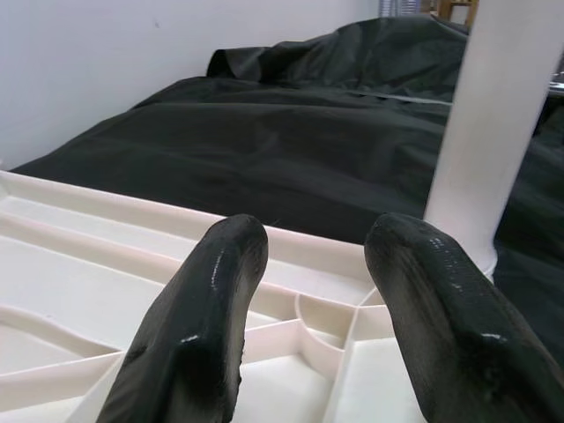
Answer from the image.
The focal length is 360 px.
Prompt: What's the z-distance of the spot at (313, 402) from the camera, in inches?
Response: The depth is 7.1 in.

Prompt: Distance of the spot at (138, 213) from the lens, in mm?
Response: 317 mm.

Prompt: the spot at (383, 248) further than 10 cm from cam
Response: no

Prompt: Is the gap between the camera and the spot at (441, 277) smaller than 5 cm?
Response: no

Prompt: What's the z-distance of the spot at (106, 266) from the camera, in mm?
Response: Looks like 294 mm.

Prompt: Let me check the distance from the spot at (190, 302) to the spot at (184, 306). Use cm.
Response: My estimate is 0.1 cm.

